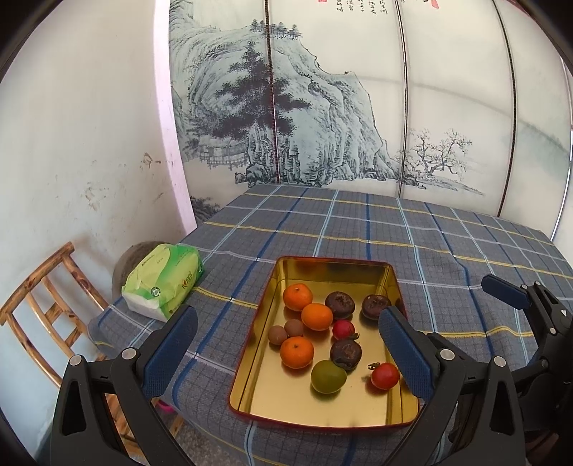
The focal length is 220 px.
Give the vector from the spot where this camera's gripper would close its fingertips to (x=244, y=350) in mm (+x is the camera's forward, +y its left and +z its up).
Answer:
(72, 43, -74)

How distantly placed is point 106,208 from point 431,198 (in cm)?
132.1

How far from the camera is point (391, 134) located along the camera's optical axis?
0.675 meters

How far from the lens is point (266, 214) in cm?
58.8

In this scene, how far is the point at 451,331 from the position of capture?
0.785 feet

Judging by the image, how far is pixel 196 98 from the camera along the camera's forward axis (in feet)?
2.450

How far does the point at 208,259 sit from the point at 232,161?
0.609 m

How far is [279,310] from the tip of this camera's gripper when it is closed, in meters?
0.190

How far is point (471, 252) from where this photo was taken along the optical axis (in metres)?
0.389

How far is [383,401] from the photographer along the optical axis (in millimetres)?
181

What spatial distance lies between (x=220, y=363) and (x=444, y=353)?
0.831 ft

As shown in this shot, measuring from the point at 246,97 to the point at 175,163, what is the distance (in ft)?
1.643

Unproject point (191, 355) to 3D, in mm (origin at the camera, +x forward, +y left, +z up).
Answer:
(242, 126, -148)

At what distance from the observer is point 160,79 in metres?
0.699

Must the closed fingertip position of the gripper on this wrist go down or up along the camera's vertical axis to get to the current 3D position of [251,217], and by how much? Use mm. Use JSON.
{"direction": "up", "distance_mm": 103}

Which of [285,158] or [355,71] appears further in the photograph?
[285,158]

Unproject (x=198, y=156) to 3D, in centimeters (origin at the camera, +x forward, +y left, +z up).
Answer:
(91.0, 41.2, 40.0)

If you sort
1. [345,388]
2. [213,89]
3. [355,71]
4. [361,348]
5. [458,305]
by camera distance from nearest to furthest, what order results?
[345,388]
[361,348]
[458,305]
[355,71]
[213,89]

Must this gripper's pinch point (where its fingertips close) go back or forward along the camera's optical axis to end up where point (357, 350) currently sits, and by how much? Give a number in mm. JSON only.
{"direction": "forward", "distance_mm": 93}

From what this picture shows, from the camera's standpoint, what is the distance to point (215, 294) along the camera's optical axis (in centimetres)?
34.1

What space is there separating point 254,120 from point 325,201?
1.481 feet

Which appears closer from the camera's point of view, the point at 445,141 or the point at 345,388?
the point at 345,388

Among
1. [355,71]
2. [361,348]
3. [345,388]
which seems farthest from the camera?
[355,71]

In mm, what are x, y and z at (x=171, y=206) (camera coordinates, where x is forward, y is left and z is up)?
(1037, 614, 191)

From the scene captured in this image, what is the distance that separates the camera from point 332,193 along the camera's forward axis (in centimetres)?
71.0

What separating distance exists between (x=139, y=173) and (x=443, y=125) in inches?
50.35

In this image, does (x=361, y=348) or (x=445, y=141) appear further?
(x=445, y=141)
